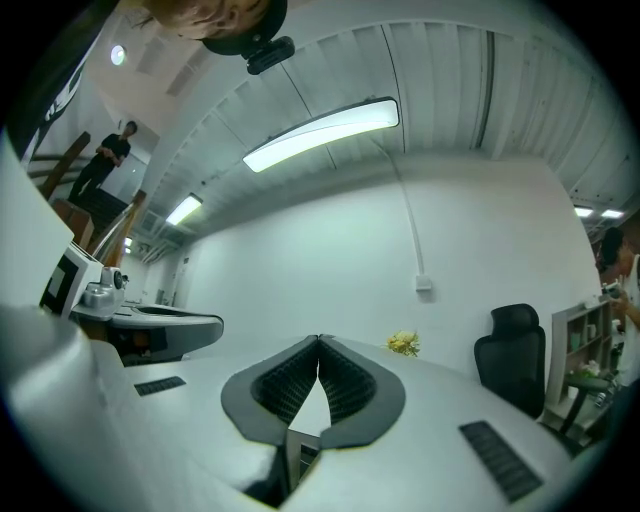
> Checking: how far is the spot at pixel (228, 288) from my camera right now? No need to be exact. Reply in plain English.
Around 1.5 m.
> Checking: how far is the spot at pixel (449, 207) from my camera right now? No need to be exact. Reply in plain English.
Around 0.9 m.
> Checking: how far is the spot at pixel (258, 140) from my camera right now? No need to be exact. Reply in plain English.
Around 1.2 m.
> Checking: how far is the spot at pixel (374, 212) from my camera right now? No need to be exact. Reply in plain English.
Around 1.2 m.
